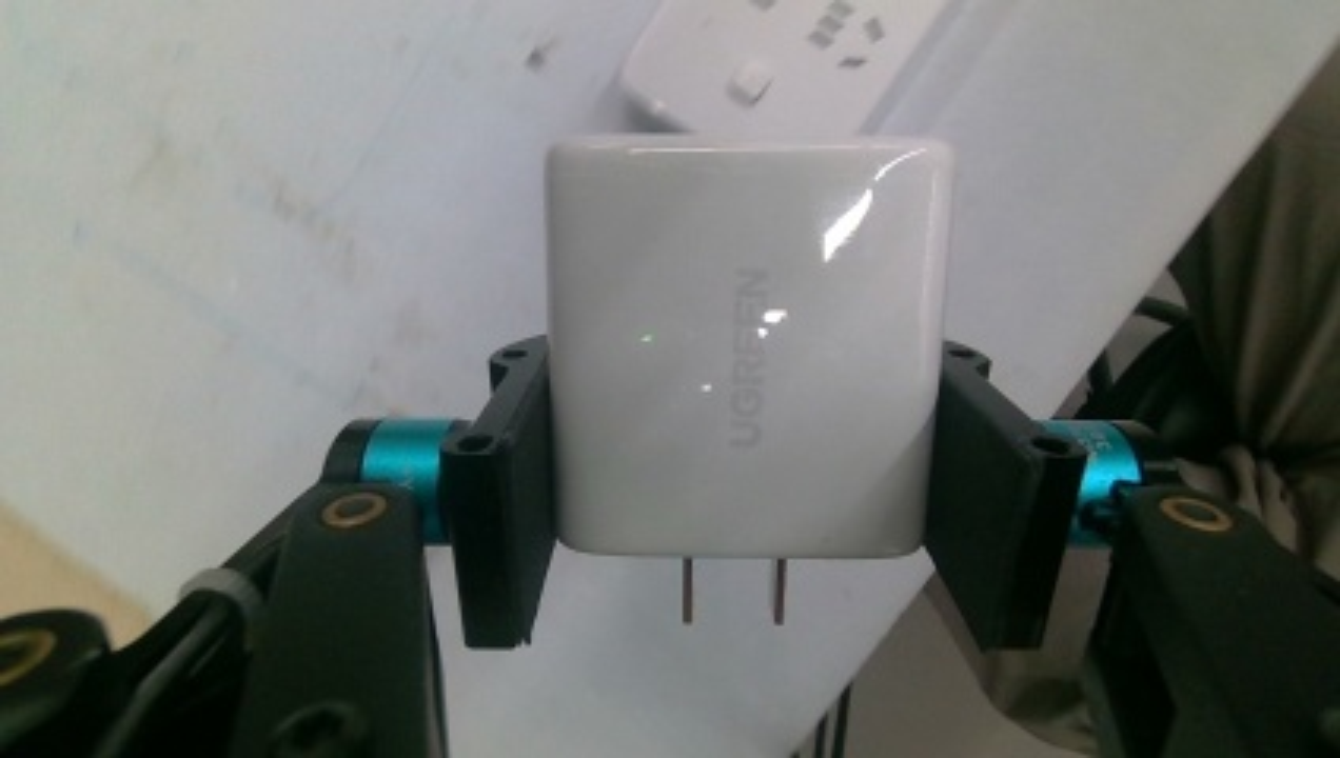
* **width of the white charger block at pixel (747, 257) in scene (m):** 0.050
